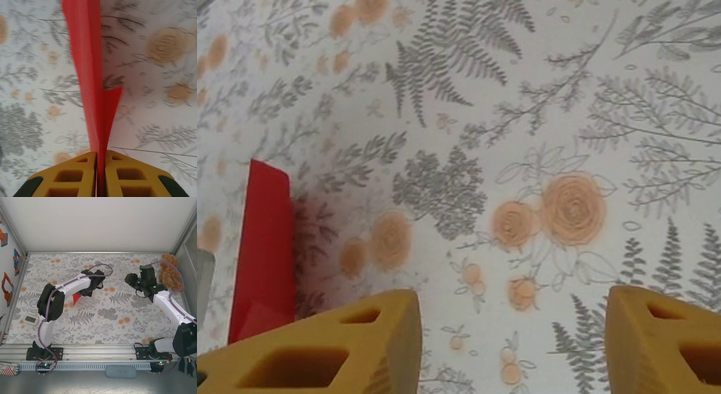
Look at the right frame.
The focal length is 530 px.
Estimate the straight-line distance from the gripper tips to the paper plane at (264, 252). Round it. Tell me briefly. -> roughly 34cm
